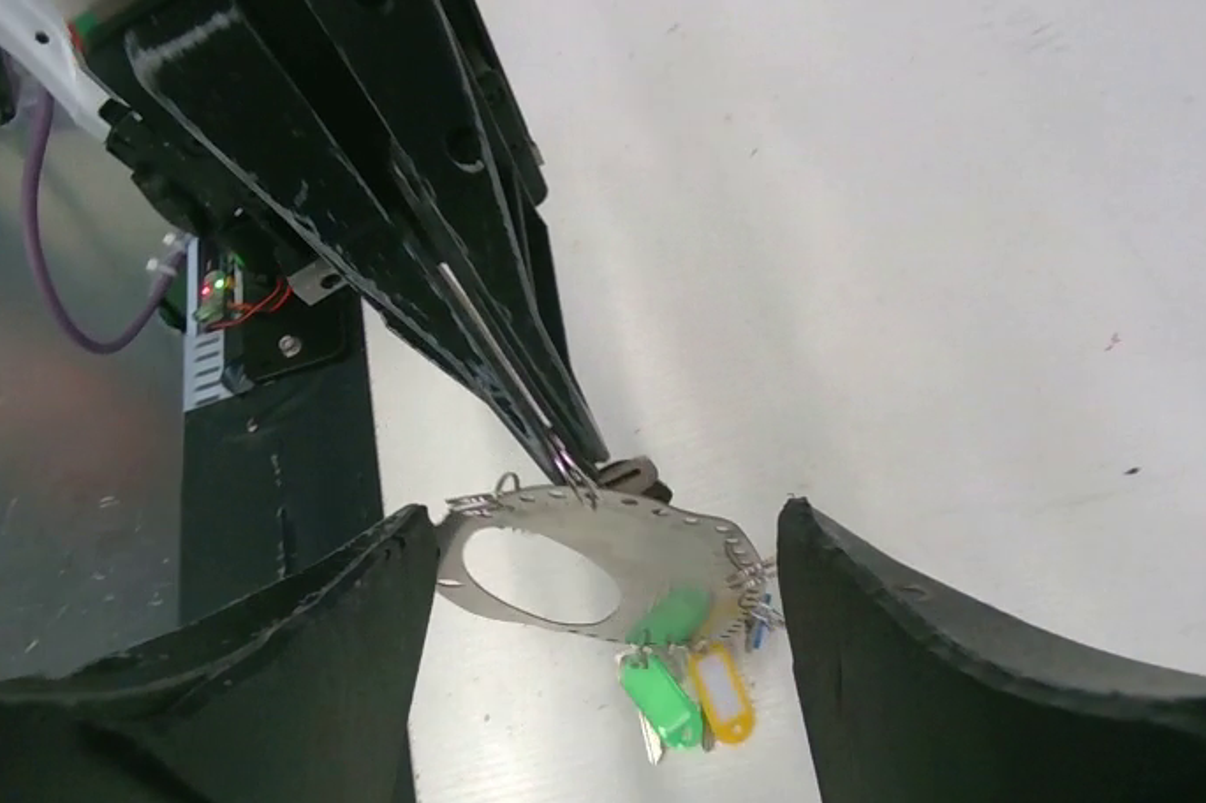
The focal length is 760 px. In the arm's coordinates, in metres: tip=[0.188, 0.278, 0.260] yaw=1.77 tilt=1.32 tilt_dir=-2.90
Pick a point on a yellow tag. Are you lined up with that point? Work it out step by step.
Yellow tag: pixel (712, 668)
Spot straight below the gripper: (658, 610)
Offset right in the image ≈ 0.008 m
Offset up in the image ≈ 0.003 m
Image right, in the arm's axes = (cos(yaw), sin(yaw)) = (cos(1.77), sin(1.77)) = (-0.198, 0.980)
Image up, in the arm's axes = (-sin(yaw), cos(yaw)) = (-0.980, -0.198)
Move = offset right × image right + offset up × image up = 0.008 × (-0.198, 0.980) + 0.003 × (-0.980, -0.198) = (-0.005, 0.007) m
Goal = tip + move = (0.188, 0.278) + (-0.005, 0.007) = (0.183, 0.285) m
Length of the move = √((-0.005)² + 0.007²) = 0.009 m
Lined up (within 0.02 m)? 0.009 < 0.02, so yes
